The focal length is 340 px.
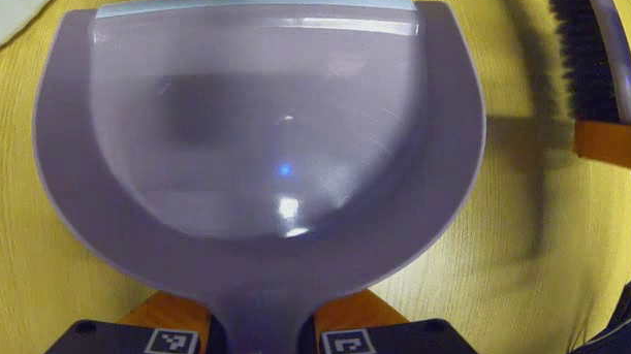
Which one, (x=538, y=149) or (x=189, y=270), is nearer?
(x=189, y=270)

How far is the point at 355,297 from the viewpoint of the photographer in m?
0.112

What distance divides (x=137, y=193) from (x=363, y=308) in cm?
10.9

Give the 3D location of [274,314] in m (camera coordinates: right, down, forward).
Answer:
(-0.012, 0.054, 0.105)

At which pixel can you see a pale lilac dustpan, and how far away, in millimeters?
(262, 123), 147 millimeters

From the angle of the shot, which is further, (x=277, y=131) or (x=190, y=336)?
(x=277, y=131)

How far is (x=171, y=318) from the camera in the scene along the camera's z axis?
0.303 feet

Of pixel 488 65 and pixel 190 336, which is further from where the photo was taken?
pixel 488 65

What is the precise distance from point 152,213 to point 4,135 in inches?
5.23

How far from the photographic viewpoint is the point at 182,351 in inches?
2.74

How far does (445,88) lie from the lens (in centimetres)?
14.5

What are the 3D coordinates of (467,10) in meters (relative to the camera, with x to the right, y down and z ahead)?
(0.128, -0.142, 0.213)

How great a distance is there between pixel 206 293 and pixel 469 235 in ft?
0.533

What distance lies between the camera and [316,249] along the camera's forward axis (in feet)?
0.448

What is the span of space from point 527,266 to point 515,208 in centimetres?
5.4

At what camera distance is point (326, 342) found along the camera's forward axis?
0.261 ft

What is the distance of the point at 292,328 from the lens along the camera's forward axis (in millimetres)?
101

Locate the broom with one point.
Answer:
[598, 61]

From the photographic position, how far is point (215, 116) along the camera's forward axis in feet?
0.469
